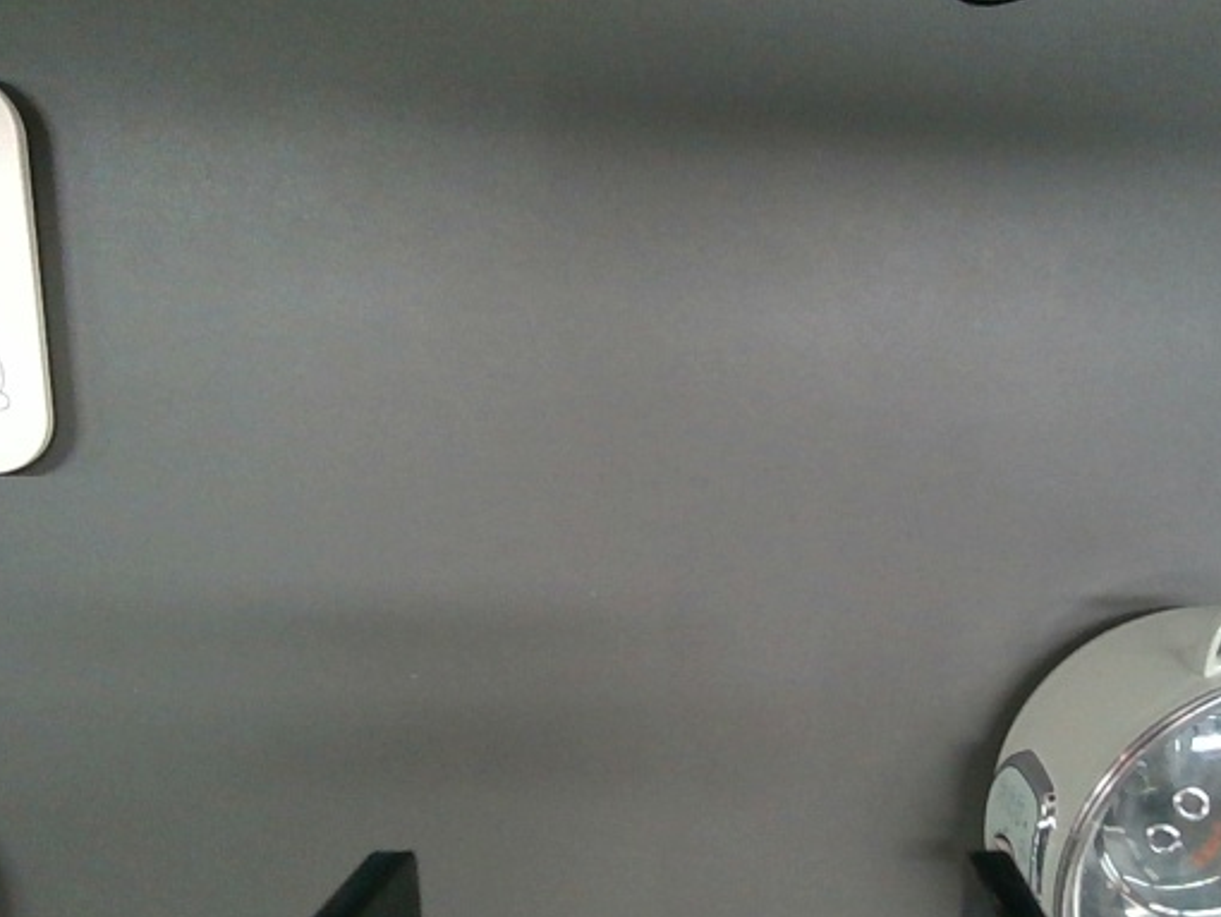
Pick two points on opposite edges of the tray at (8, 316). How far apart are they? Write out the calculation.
Physical span ≈ 20.8 cm
Edge pixels: (8, 94), (8, 472)
Span in pixels = 472 - 94 = 378 px
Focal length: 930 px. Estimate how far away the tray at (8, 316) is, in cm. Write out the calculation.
Distance = focal length * physical span / span in pixels = 930 * 20.8 / 378 = 51.2 cm
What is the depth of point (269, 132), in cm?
50.5
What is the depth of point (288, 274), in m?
0.518
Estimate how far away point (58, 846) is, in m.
0.589
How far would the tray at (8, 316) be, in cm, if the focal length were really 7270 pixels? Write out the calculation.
Distance = focal length * physical span / span in pixels = 7270 * 20.8 / 378 = 400.0 cm
